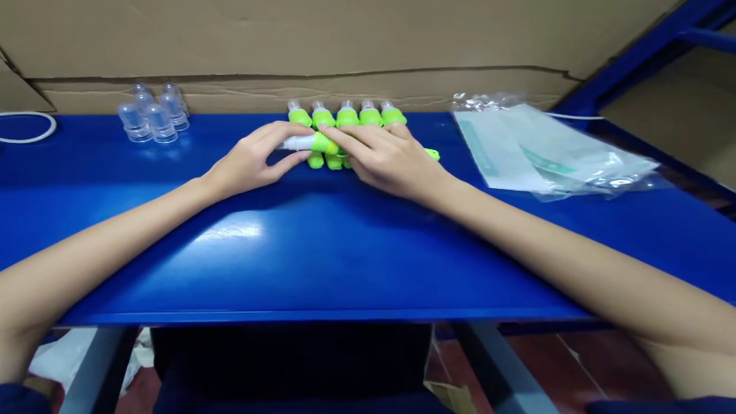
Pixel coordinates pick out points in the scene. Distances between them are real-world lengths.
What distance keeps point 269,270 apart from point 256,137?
0.578ft

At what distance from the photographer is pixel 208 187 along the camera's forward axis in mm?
261

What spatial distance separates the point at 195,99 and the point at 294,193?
279mm

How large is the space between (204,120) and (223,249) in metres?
0.30

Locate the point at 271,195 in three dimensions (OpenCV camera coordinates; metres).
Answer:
(-0.114, -0.016, 0.333)

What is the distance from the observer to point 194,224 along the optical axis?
10.83 inches

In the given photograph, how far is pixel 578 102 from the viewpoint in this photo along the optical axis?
0.61m

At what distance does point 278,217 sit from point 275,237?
1.32 inches

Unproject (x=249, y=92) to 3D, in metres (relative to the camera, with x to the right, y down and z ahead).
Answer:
(-0.180, -0.241, 0.392)

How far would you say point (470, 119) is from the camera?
52.1 cm

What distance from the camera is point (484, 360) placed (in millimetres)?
492

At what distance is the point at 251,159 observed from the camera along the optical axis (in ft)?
0.85

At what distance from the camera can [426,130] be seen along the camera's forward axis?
584mm

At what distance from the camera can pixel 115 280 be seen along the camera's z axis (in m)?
0.21

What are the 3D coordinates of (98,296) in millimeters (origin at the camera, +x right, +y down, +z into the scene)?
(-229, 110, 203)

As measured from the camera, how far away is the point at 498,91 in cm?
53.4
